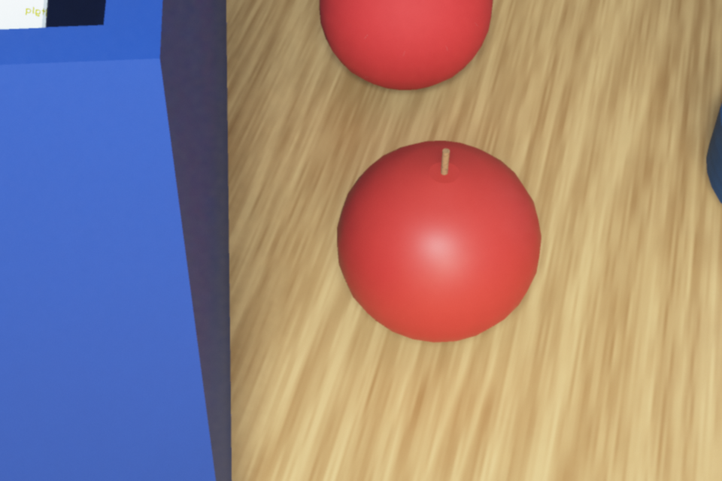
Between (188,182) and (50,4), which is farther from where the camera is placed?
(50,4)

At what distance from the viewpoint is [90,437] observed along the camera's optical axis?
0.311 m

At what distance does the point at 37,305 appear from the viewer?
0.273 metres

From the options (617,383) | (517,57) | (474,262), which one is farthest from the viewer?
(517,57)

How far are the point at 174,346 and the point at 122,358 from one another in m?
0.013

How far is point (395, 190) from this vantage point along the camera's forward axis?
42.4cm

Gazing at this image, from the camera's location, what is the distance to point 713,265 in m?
0.491

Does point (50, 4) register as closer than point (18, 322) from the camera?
No

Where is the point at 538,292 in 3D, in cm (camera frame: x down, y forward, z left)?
(2.1, 48.0, -7.0)

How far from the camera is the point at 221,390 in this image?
38.2 cm

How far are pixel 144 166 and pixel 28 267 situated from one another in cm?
4.0

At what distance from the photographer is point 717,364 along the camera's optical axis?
1.499 feet

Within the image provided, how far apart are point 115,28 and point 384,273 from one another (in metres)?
0.204

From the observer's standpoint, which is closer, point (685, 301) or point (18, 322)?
point (18, 322)

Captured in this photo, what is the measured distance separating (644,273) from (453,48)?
0.127 metres

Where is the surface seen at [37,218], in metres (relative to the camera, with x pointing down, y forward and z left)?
(-0.005, 0.253, 0.067)

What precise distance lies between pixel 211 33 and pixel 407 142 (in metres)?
0.130

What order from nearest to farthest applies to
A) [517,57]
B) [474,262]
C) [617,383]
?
[474,262] → [617,383] → [517,57]

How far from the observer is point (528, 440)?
43.2cm

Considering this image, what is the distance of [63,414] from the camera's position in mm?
303

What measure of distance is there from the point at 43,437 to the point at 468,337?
0.599 ft

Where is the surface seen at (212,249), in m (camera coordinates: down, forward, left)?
(0.003, 0.371, 0.045)

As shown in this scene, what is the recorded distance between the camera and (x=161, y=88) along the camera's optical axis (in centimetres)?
23.1
